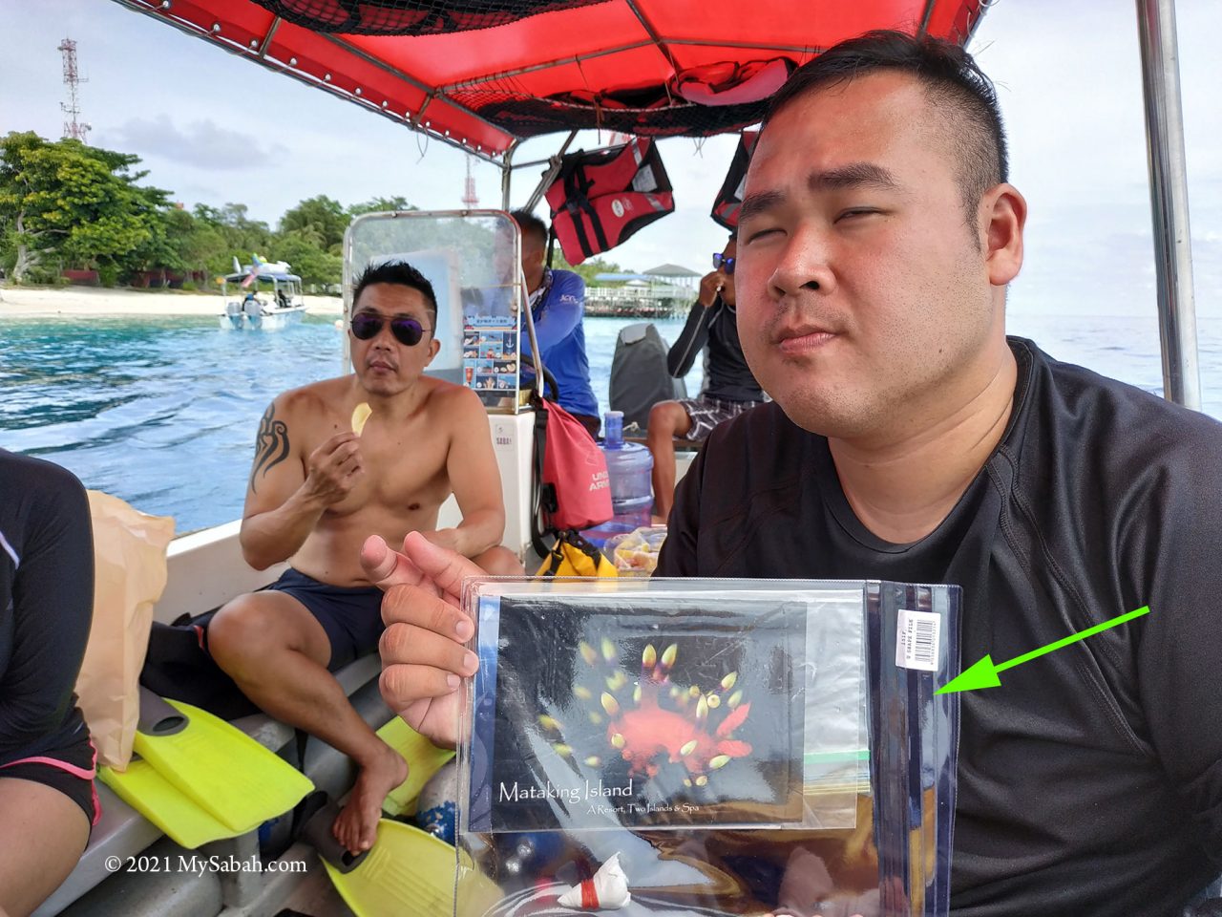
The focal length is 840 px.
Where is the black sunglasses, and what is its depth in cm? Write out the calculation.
Pixel: (396, 328)
Edge pixels: (352, 323), (431, 329)
Span in pixels = √((431 - 352)² + (329 - 323)²) = 79 px
Physical span ≈ 15.4 cm
Distance = focal length · physical span / span in pixels = 840 · 15.4 / 79 = 163.7 cm
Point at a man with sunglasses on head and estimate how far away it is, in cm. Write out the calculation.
Pixel: (349, 506)
Edge pixels: (335, 834), (413, 271)
Span in pixels = √((413 - 335)² + (834 - 271)²) = 568 px
Physical span ≈ 107.3 cm
Distance = focal length · physical span / span in pixels = 840 · 107.3 / 568 = 158.7 cm
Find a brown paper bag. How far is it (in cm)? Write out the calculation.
Pixel: (120, 620)
Edge pixels: (108, 762), (130, 507)
Span in pixels = √((130 - 108)² + (762 - 507)²) = 256 px
Physical span ≈ 34.7 cm
Distance = focal length · physical span / span in pixels = 840 · 34.7 / 256 = 113.9 cm
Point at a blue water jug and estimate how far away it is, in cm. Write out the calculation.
Pixel: (627, 474)
Edge pixels: (614, 411), (638, 524)
Span in pixels = √((638 - 614)² + (524 - 411)²) = 116 px
Physical span ≈ 36.2 cm
Distance = focal length · physical span / span in pixels = 840 · 36.2 / 116 = 262.1 cm
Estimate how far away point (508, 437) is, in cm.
201.6
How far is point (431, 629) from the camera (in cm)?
69.5
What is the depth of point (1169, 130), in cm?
94.8
